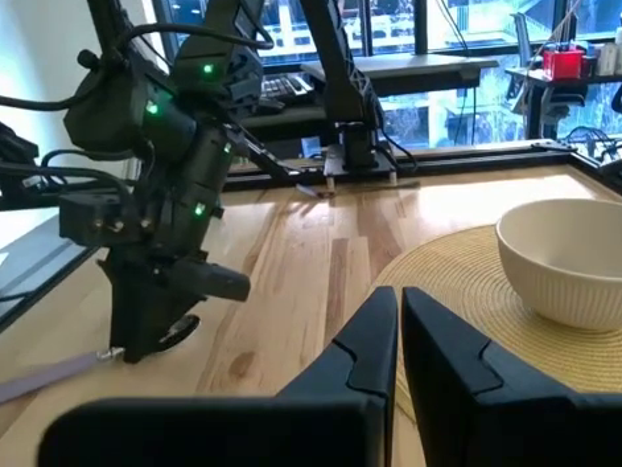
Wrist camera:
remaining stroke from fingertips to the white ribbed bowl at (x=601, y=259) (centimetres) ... 27
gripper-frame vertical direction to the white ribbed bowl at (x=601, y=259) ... down
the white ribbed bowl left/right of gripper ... right
